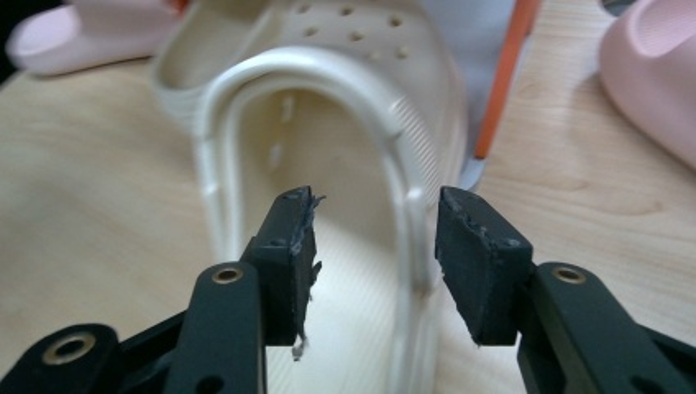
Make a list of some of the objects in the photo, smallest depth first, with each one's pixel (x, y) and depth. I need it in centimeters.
1. pink clog shoe: [647, 59]; 18.1 cm
2. pink clog shoe: [79, 35]; 34.2 cm

